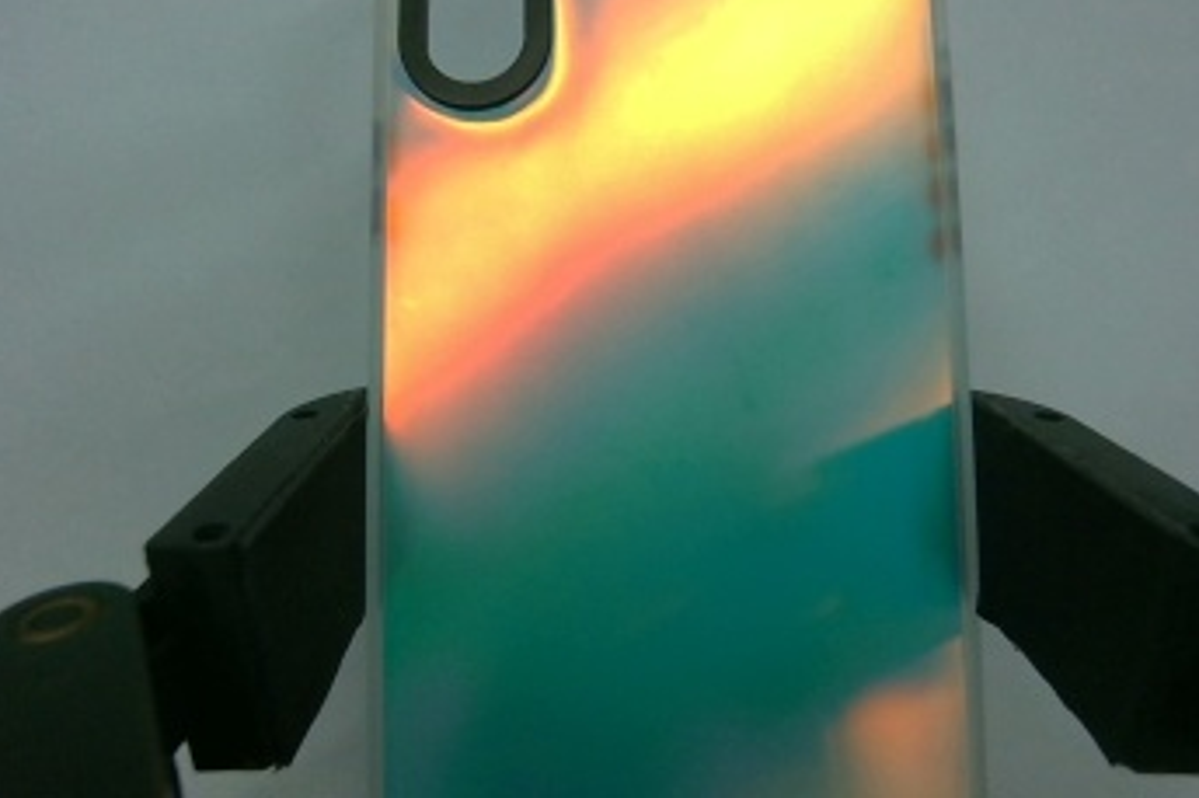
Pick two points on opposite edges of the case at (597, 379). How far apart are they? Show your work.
Physical size ≈ 6.3 cm
Endpoints: (378, 379), (963, 379)
Size in pixels = 963 - 378 = 585 px
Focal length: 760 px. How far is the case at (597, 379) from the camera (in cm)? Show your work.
Depth = focal length · physical size / size in pixels = 760 · 6.3 / 585 = 8.2 cm
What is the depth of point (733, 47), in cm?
8.2
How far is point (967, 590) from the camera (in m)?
0.08
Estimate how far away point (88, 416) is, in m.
0.12
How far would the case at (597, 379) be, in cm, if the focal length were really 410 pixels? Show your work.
Depth = focal length · physical size / size in pixels = 410 · 6.3 / 585 = 4.4 cm
